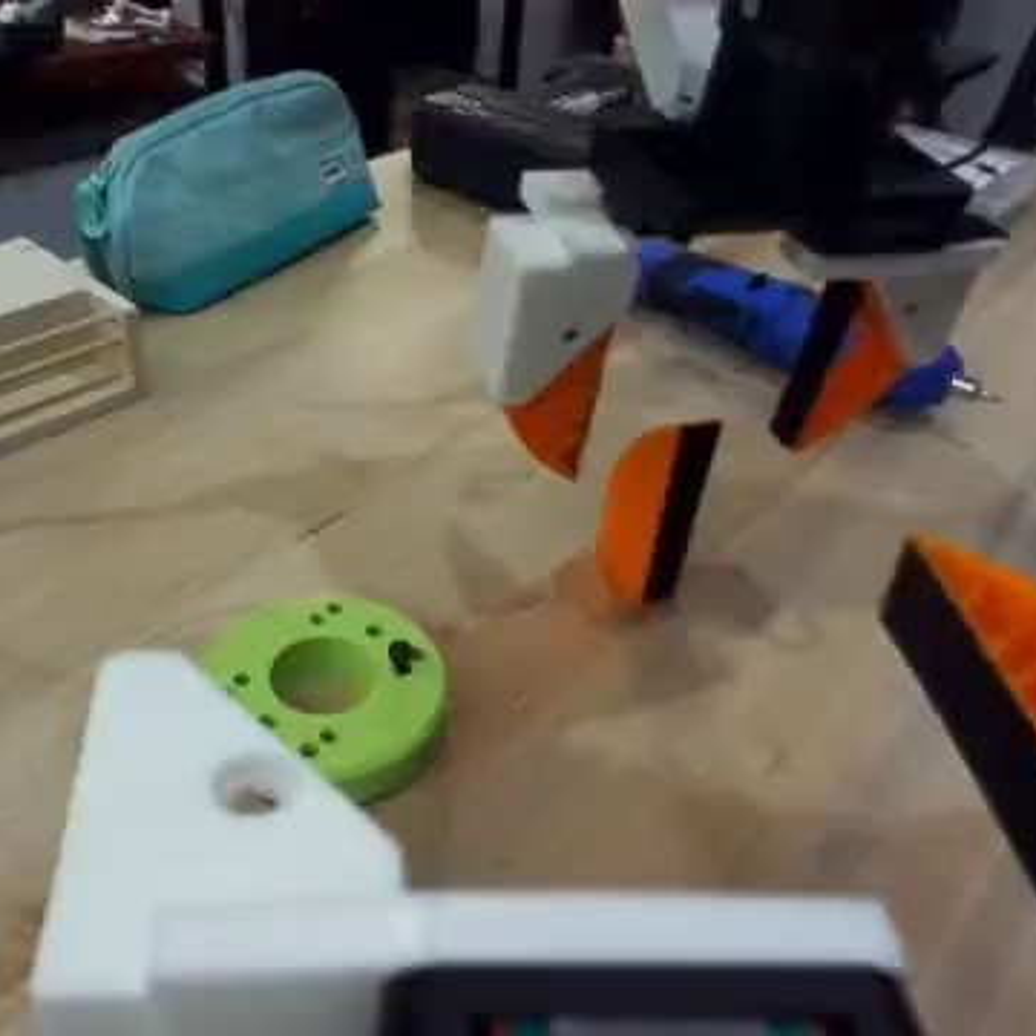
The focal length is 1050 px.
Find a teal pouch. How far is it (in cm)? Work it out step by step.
Pixel: (223, 176)
Opposite edges: (181, 107), (264, 274)
Size in the image = √((264 - 181)² + (274 - 107)²) = 186 px
Actual size ≈ 10.6 cm
Distance = focal length · actual size / size in the image = 1050 · 10.6 / 186 = 59.8 cm
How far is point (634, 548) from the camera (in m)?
0.427
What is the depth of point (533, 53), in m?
2.750
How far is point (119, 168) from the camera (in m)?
0.585
